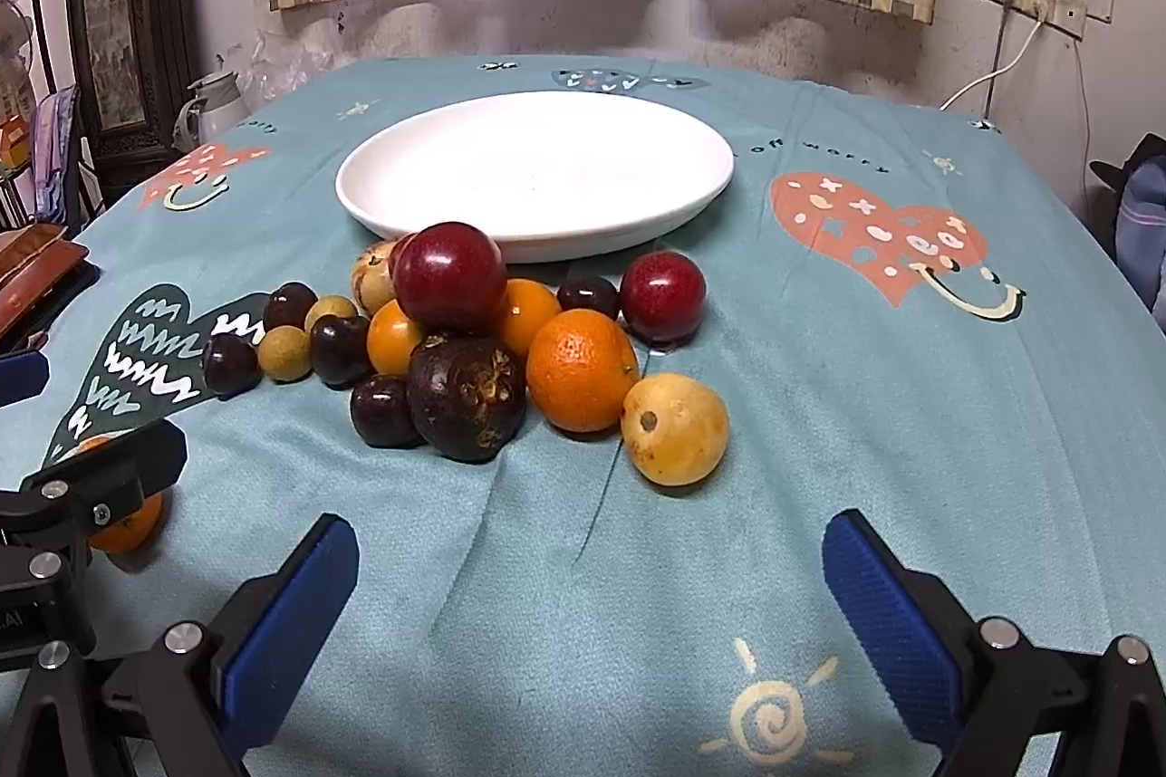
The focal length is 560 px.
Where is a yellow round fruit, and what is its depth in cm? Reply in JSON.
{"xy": [282, 353], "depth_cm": 21.8}
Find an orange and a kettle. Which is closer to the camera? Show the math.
Orange: pixel (583, 361), depth ≈ 19.0 cm
Kettle: pixel (216, 104), depth ≈ 80.0 cm
Depths: 19.0 < 80.0
Closer: orange
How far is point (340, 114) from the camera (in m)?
0.505
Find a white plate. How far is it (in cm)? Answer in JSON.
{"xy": [558, 174], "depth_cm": 36.7}
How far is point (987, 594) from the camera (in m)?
0.141
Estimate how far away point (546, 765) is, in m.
0.118
